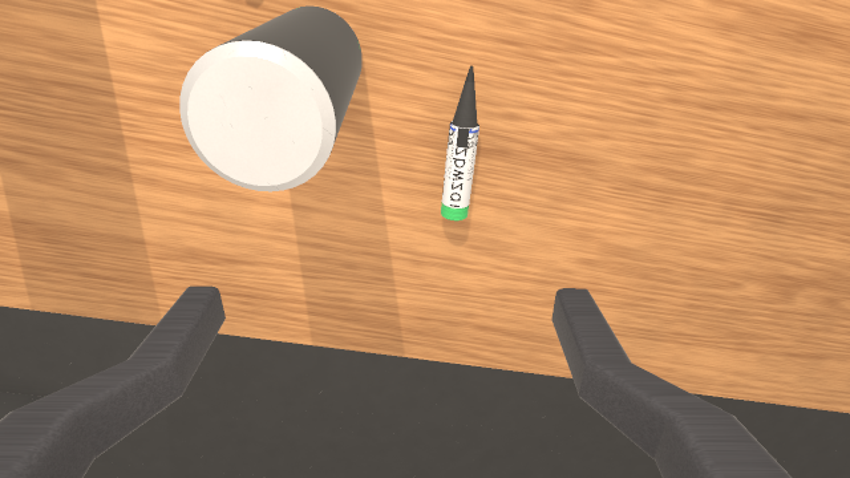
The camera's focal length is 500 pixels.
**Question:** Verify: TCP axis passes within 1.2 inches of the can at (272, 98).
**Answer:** No.

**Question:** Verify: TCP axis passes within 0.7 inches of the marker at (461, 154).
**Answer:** No.

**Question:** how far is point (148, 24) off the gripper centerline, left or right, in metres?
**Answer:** left by 0.14

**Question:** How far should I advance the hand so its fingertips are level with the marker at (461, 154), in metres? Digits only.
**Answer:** 0.17

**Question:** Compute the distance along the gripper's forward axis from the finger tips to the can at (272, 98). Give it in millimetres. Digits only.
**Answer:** 50

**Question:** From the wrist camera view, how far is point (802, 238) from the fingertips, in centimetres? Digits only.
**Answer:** 35

